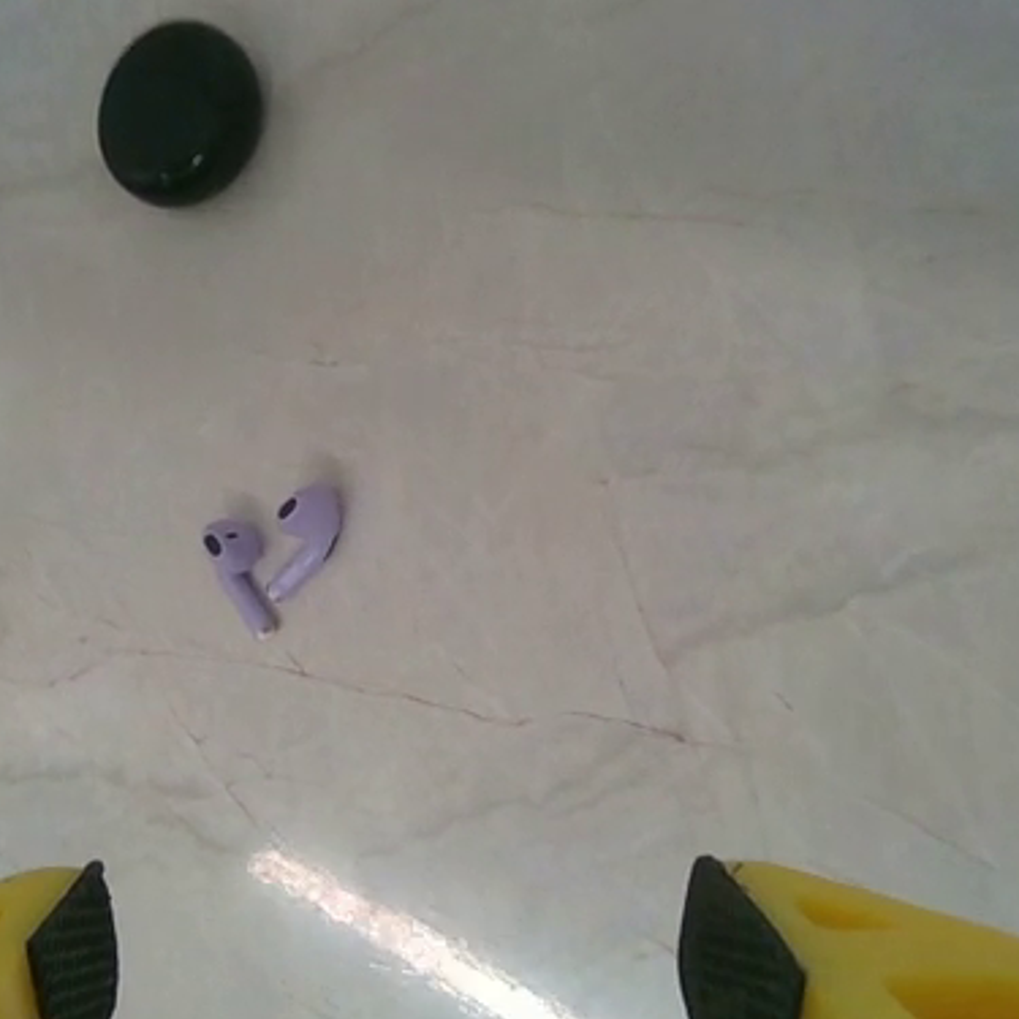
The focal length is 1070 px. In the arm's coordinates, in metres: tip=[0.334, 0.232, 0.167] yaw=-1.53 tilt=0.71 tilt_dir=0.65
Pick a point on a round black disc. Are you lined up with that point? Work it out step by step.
Round black disc: pixel (180, 112)
Where the gripper would land if lowered vertically: (705, 743)
Error right in the picture ≈ -0.124 m
Error up in the picture ≈ 0.159 m
Picture right, in the arm's axes = (cos(yaw), sin(yaw)) = (cos(-1.53), sin(-1.53)) = (0.041, -0.999)
Picture up, in the arm's axes = (-sin(yaw), cos(yaw)) = (0.999, 0.041)
Move = error right · picture right + error up · picture up = -0.124 · (0.041, -0.999) + 0.159 · (0.999, 0.041) = (0.154, 0.130) m
Target = tip + move = (0.334, 0.232) + (0.154, 0.130) = (0.488, 0.362) m
Distance to move = √(0.154² + 0.130²) = 0.202 m
Lined up (within 0.02 m)? 0.202 ≥ 0.02, so no
